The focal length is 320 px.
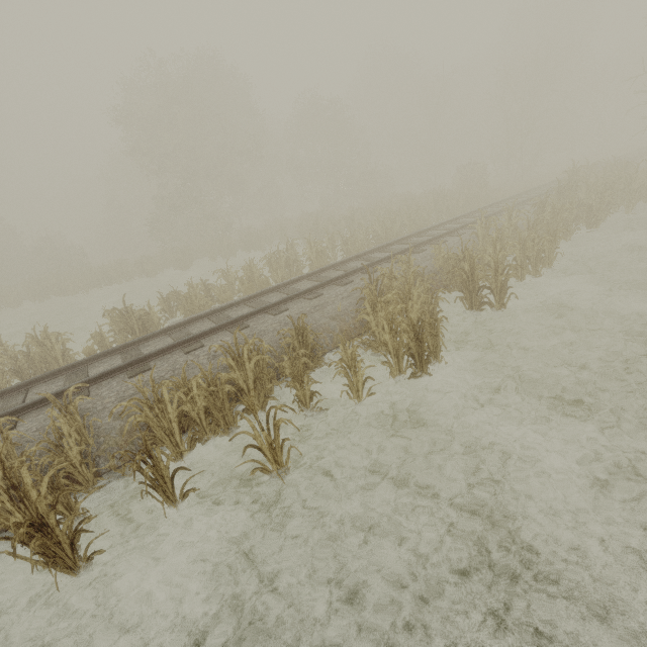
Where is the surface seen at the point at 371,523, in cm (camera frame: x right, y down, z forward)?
(61, 254, 411)

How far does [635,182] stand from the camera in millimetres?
12688

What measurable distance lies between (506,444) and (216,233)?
1084 inches

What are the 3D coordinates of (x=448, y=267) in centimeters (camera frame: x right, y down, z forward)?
(363, -163, 941)

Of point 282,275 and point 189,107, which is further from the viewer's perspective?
point 189,107

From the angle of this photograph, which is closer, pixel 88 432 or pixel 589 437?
pixel 589 437

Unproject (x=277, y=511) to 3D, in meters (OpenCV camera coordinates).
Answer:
(-0.65, 2.64, 4.55)

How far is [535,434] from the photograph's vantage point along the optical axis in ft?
15.8

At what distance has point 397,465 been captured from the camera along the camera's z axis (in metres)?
4.83

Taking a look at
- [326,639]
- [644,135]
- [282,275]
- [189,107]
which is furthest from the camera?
[644,135]

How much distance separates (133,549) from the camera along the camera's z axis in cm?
448

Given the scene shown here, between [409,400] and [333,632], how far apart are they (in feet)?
12.0

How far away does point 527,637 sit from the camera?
2.86 metres

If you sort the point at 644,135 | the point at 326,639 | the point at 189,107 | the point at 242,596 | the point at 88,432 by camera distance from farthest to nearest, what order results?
the point at 644,135, the point at 189,107, the point at 88,432, the point at 242,596, the point at 326,639

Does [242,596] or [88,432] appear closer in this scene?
[242,596]

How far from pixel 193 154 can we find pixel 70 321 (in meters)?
15.0

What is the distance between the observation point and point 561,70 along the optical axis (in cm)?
3288

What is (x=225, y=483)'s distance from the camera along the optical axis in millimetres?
5219

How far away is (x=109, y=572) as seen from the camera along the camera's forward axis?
4.25 metres

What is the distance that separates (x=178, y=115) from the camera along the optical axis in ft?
78.6

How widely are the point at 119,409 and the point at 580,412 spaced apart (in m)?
7.95
